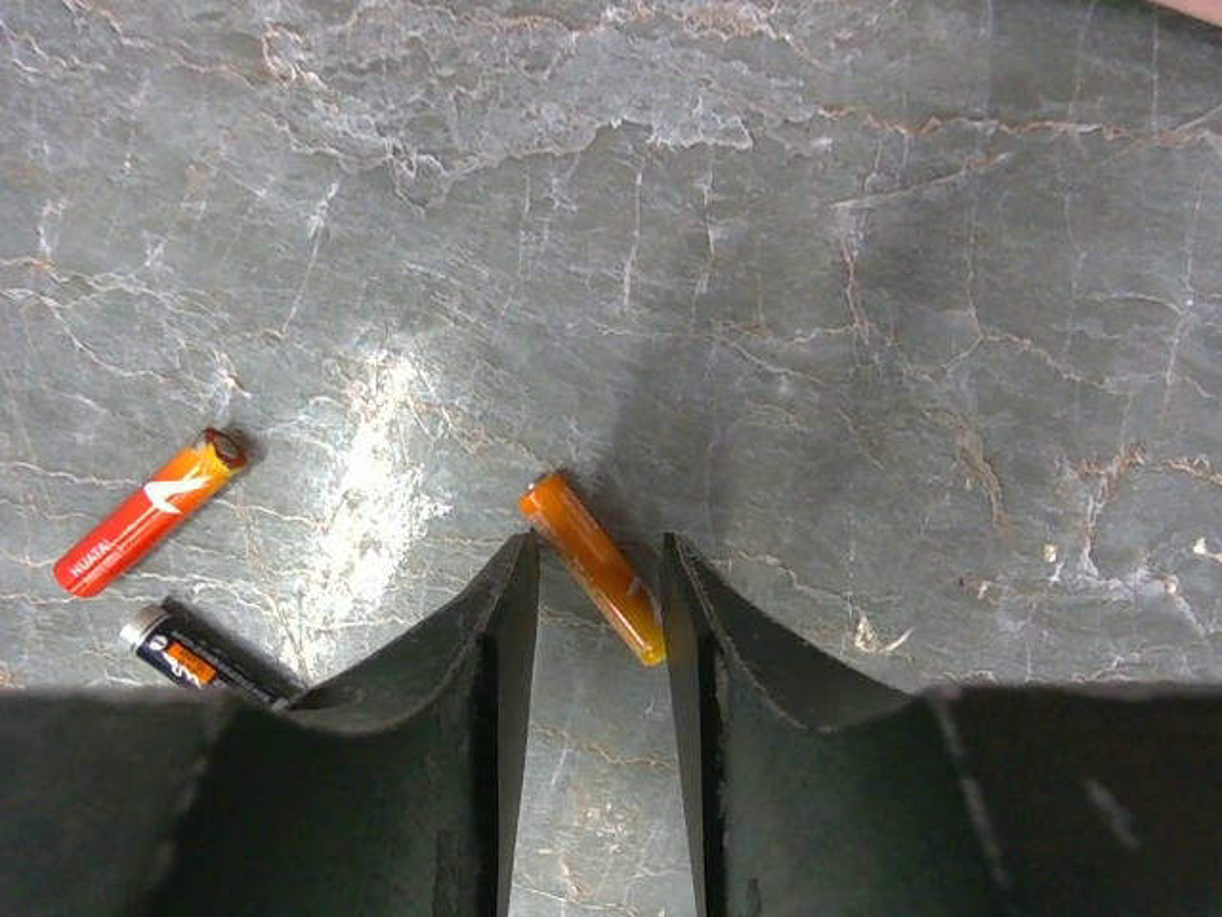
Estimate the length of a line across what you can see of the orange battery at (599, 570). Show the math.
Actual size ≈ 1.1 cm
Endpoints: (581, 586), (623, 552)
Size in pixels = √((623 - 581)² + (586 - 552)²) = 54 px
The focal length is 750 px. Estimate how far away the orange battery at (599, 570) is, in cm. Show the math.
Depth = focal length × actual size / size in pixels = 750 × 1.1 / 54 = 15.3 cm
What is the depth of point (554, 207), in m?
0.148
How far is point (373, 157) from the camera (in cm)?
14.7
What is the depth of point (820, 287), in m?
0.150
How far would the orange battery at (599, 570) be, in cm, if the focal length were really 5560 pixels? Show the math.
Depth = focal length × actual size / size in pixels = 5560 × 1.1 / 54 = 113.3 cm
